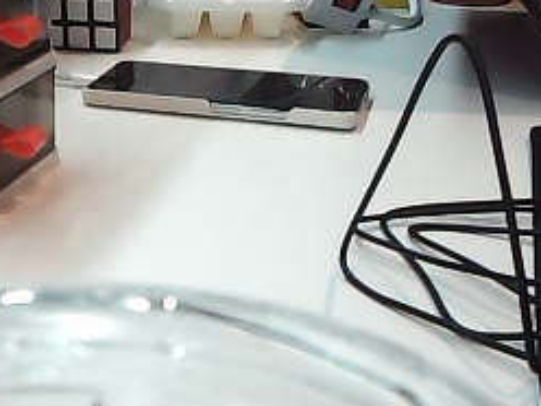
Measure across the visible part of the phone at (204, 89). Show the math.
Actual size ≈ 16.4 cm
Edges: (95, 79), (367, 105)
Apparent size = √((367 - 95)² + (105 - 79)²) = 273 px
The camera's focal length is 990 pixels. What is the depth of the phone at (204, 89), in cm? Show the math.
Distance from the camera = focal length × actual size / apparent size = 990 × 16.4 / 273 = 59.5 cm
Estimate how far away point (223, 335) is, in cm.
34.5
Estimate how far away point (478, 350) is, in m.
0.340
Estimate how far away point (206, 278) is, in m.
0.386
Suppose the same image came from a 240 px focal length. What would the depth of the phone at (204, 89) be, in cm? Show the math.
Distance from the camera = focal length × actual size / apparent size = 240 × 16.4 / 273 = 14.4 cm
